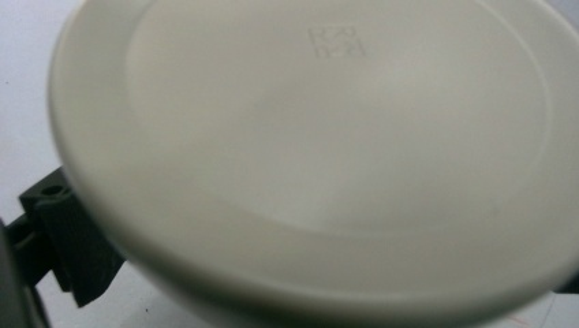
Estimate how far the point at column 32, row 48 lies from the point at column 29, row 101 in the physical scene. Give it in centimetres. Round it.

about 5 centimetres

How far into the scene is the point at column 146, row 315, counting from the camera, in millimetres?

about 121 millimetres

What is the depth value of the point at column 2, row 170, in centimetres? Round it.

about 15 centimetres

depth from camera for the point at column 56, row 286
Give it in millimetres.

about 125 millimetres

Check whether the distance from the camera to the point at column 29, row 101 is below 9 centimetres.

nope

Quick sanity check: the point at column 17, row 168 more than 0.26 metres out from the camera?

nope

